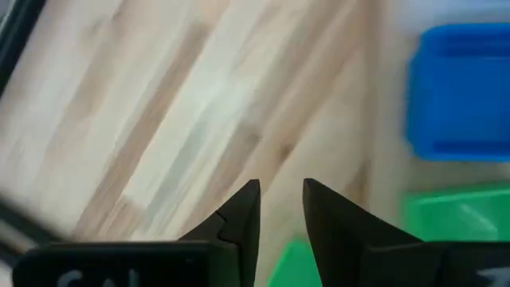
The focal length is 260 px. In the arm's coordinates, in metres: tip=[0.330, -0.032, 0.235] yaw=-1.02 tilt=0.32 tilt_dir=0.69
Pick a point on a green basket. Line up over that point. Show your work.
Green basket: at (463, 214)
Going straight down, the gripper lands at: (274, 154)
Offset right in the image ≈ 0.221 m
Offset up in the image ≈ -0.066 m
Image right, in the arm's axes = (cos(yaw), sin(yaw)) = (cos(-1.02), sin(-1.02)) = (0.523, -0.852)
Image up, in the arm's axes = (-sin(yaw), cos(yaw)) = (0.852, 0.523)
Move = offset right * image right + offset up * image up = 0.221 * (0.523, -0.852) + (-0.066) * (0.852, 0.523) = (0.059, -0.223) m
Goal = tip + move = (0.330, -0.032) + (0.059, -0.223) = (0.389, -0.255) m
Distance to move = sqrt(0.059^2 + (-0.223)^2) = 0.231 m
Lined up before moving (within 0.02 m)? 0.231 >= 0.02, so no
